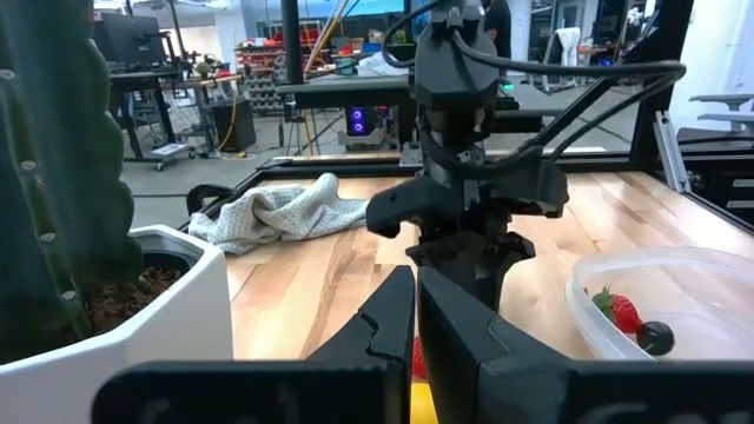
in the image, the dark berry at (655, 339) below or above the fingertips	below
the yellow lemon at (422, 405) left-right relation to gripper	right
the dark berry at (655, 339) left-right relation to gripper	right
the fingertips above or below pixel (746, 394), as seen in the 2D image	above
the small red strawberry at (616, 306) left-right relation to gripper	right
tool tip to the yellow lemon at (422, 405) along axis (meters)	0.096
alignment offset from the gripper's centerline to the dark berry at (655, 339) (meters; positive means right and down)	[0.208, 0.140]
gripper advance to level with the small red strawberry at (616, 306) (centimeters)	19.4
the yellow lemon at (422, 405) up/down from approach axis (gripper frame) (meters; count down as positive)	0.148
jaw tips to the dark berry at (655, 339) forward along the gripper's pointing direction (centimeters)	15.2
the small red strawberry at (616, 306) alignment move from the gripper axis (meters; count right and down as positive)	[0.201, 0.137]
